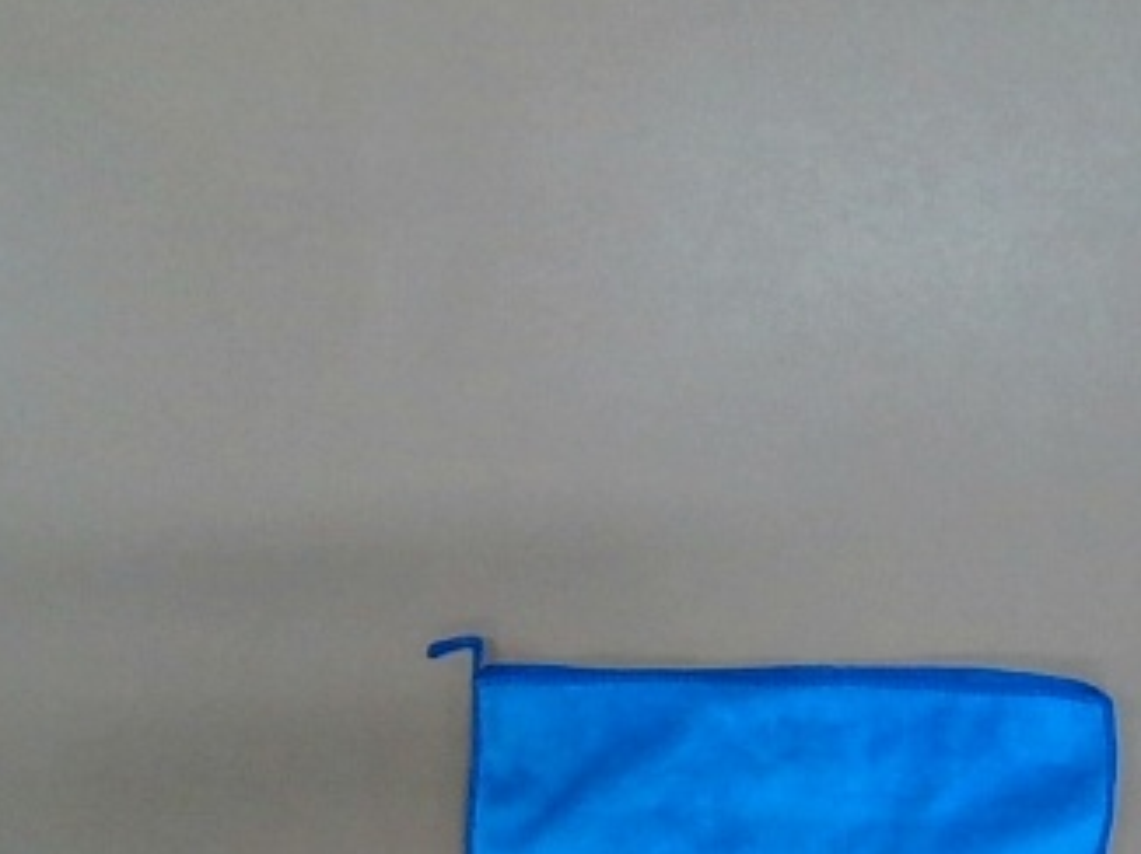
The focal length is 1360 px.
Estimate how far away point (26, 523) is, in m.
0.62
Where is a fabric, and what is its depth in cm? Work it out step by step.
Location: (705, 820)
Edge pixels: (468, 801), (1108, 839)
Apparent size = √((1108 − 468)² + (839 − 801)²) = 641 px
Physical size ≈ 30.0 cm
Depth = focal length × physical size / apparent size = 1360 × 30.0 / 641 = 63.7 cm
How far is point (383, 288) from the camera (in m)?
0.60
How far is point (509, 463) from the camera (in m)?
0.61
